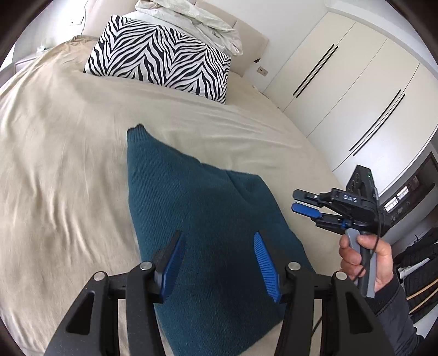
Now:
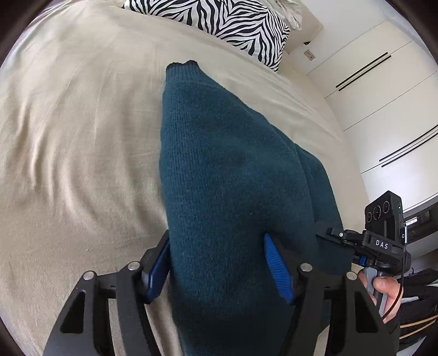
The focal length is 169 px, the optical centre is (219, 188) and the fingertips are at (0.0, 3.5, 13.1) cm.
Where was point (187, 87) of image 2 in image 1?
[139, 149]
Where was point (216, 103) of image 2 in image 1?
[159, 159]
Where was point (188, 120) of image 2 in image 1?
[142, 175]
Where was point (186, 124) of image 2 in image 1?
[142, 178]
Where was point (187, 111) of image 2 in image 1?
[141, 169]
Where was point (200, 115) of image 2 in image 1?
[149, 171]
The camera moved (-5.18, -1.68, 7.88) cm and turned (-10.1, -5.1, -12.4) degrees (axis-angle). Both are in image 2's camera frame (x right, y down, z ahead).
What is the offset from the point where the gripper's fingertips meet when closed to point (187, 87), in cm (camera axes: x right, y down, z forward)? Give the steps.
In image 1: (139, 149)
Lens distortion: too large to triangulate
Depth by eye ≈ 12.5 cm
Right of the camera ≈ -2.8 cm
Down from the camera ≈ -8.8 cm
Offset = (right, down, depth) − fingertips = (-2.8, -8.8, 12.5) − (0.0, 3.5, 13.1) = (-2.8, -12.3, -0.6) cm
Is that point where the fingertips would close? no
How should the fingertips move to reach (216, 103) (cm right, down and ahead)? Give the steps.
In image 1: (159, 159)
Lens distortion: too large to triangulate
Depth by eye ≈ 13.0 cm
Right of the camera ≈ -0.2 cm
Down from the camera ≈ -7.2 cm
Offset = (right, down, depth) − fingertips = (-0.2, -7.2, 13.0) − (0.0, 3.5, 13.1) = (-0.2, -10.7, -0.1) cm
Is that point where the fingertips would close? no
